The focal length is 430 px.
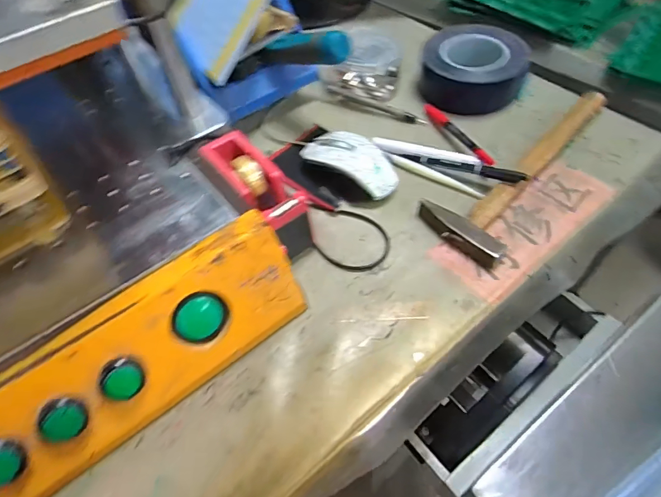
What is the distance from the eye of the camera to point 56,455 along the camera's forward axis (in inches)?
12.01

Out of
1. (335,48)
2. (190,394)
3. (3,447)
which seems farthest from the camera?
(335,48)

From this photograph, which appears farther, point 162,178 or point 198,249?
point 162,178

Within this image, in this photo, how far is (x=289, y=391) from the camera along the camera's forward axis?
0.354m

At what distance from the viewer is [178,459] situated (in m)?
0.327

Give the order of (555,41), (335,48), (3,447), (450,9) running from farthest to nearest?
1. (450,9)
2. (555,41)
3. (335,48)
4. (3,447)

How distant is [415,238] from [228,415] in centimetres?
24.1

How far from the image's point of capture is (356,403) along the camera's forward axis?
0.346 meters

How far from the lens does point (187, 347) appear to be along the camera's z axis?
34.3 centimetres

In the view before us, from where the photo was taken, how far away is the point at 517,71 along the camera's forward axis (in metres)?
0.510

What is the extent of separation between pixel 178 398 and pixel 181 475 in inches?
2.20

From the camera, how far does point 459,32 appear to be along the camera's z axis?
0.575 m

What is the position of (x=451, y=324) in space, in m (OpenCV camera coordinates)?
(0.108, 0.067, 0.384)

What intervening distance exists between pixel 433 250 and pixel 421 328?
0.086 metres

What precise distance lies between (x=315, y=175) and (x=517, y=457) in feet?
1.192

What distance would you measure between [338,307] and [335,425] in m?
0.103

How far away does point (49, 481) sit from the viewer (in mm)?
308

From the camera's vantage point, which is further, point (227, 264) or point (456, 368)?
point (456, 368)

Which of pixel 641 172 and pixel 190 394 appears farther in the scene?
pixel 641 172

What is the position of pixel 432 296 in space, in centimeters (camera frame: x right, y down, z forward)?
(9.6, 4.4, 40.2)

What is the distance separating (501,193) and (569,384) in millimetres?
218

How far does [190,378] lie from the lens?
34.8 cm

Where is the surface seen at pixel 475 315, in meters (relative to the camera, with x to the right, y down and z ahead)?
(0.130, 0.060, 0.387)
